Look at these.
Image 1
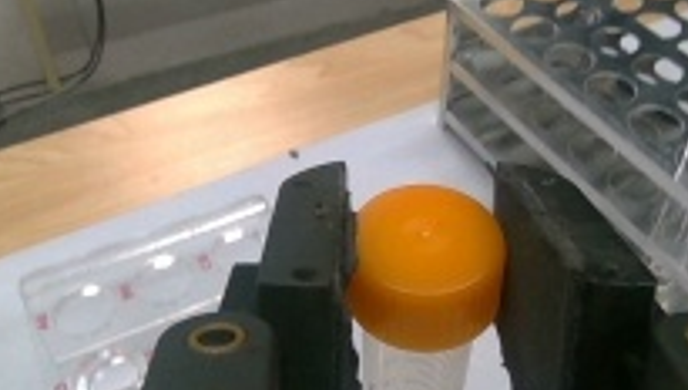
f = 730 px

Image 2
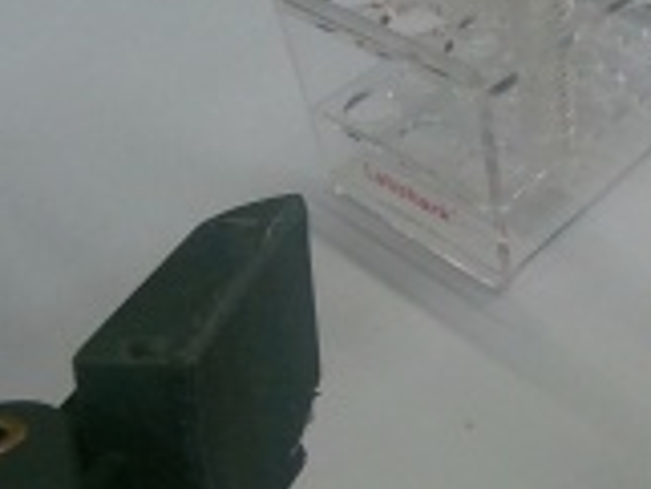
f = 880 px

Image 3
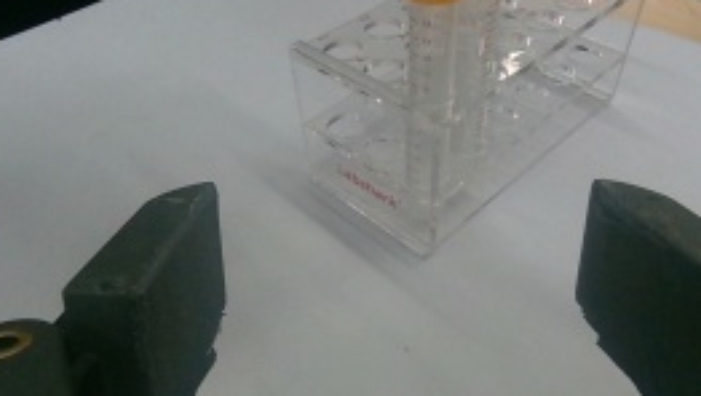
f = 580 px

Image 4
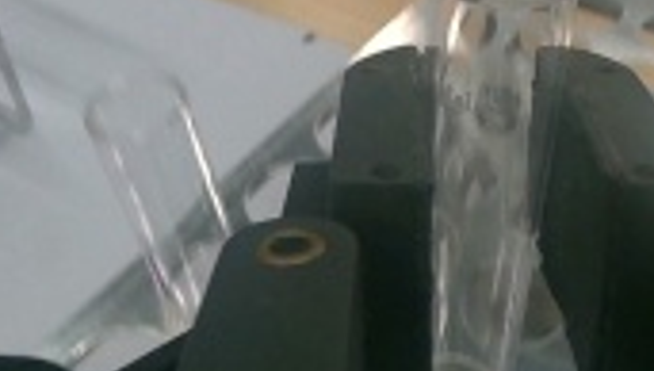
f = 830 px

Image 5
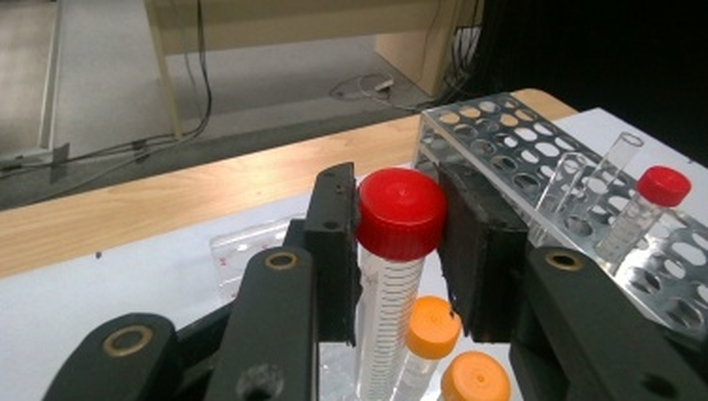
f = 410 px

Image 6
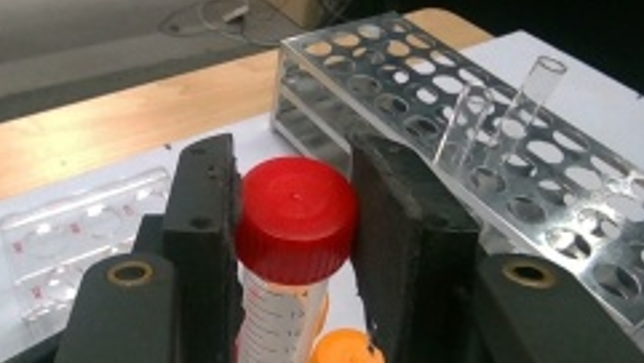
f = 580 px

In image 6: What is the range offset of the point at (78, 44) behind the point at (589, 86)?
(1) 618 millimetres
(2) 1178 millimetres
2
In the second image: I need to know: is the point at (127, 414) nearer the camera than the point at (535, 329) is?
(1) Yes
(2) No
1
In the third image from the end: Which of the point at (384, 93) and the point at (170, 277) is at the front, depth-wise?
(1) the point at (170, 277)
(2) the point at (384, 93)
2
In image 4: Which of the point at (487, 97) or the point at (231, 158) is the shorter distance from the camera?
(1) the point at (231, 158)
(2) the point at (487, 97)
2
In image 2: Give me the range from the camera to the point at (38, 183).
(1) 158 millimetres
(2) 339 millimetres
2
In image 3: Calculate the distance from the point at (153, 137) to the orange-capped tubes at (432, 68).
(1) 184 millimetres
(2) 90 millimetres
1
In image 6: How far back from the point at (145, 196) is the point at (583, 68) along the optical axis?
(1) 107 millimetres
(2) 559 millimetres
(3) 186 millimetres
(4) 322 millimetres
4
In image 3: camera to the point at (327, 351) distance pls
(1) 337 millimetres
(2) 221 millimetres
2
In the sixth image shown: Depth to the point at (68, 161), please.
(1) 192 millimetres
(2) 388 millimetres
2
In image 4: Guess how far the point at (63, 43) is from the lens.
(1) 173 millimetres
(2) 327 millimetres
2
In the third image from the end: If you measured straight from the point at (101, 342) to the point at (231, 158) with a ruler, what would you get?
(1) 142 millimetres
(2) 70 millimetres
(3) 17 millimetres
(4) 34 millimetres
1
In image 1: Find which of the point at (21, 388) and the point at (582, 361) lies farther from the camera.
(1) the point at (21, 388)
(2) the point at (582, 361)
1
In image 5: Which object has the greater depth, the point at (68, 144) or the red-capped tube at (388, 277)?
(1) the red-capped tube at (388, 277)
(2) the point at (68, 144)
2
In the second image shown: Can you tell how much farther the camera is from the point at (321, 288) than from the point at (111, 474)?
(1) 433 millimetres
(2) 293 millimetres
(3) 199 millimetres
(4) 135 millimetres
3
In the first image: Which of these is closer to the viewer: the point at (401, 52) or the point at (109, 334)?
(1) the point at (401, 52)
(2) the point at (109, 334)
2
